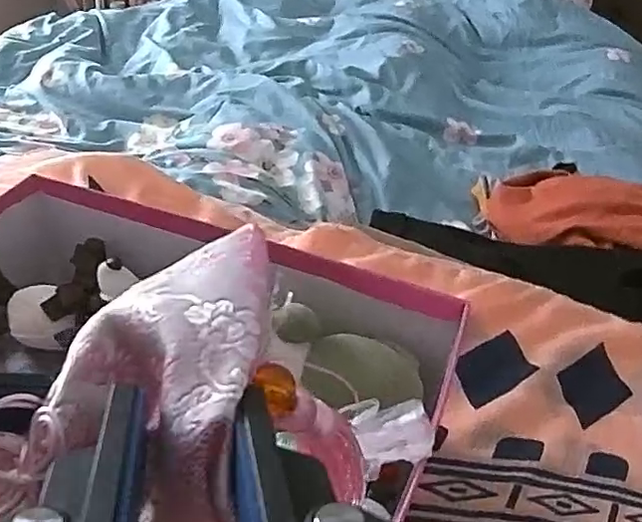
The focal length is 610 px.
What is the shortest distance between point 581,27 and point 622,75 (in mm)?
231

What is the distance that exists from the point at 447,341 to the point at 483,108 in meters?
0.915

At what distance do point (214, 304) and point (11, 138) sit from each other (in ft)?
3.181

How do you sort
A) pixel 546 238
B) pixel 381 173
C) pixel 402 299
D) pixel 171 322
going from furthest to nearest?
1. pixel 381 173
2. pixel 546 238
3. pixel 402 299
4. pixel 171 322

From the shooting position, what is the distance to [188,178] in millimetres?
748

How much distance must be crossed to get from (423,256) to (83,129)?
721mm

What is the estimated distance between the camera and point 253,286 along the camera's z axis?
0.438 ft

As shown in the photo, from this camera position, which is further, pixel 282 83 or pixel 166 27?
pixel 166 27

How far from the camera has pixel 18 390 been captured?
135 mm

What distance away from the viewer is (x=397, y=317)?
0.320 m

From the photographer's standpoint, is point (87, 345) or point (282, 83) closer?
point (87, 345)

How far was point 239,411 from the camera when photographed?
4.36 inches

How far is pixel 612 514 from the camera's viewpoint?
12.74 inches

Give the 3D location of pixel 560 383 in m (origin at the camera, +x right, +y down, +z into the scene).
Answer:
(0.174, 0.085, 0.408)

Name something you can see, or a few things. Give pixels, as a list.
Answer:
- bed (308, 85)
- pink-edged box (447, 363)

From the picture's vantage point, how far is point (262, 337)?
12.5cm

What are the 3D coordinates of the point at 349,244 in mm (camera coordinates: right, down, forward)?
(24, -14, 516)

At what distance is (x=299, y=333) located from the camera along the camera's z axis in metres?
0.298
